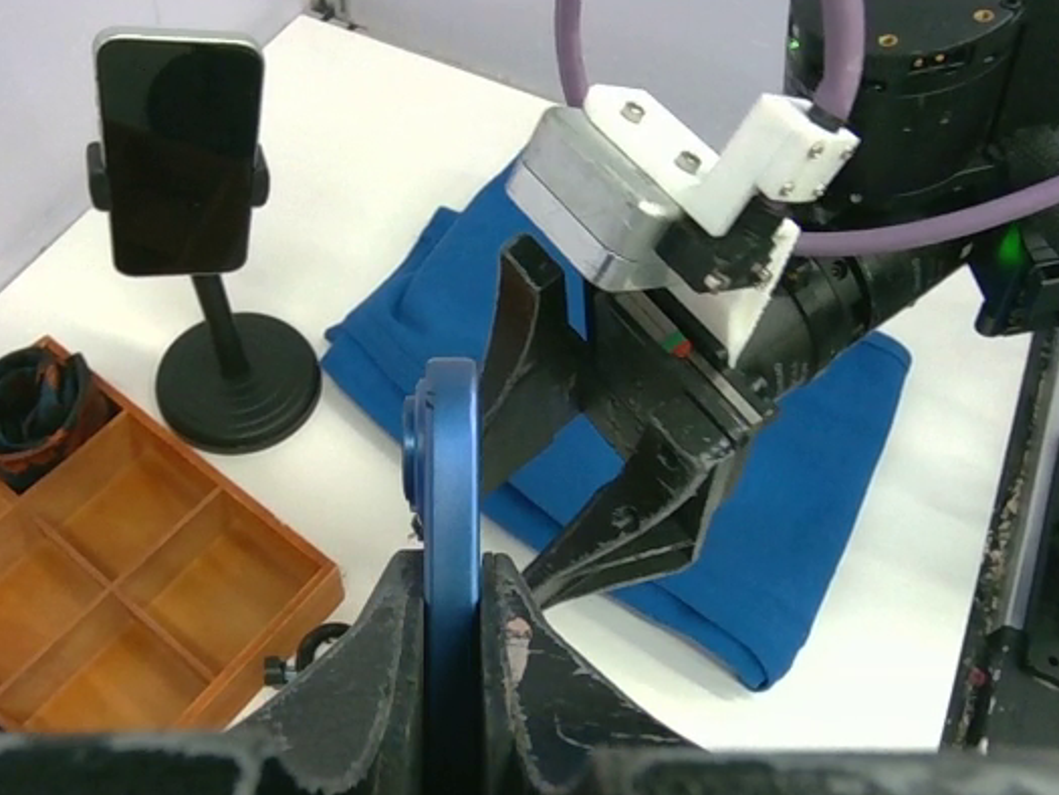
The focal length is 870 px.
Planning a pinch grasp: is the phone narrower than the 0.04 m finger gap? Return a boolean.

False

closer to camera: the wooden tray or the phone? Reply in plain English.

Looks like the phone.

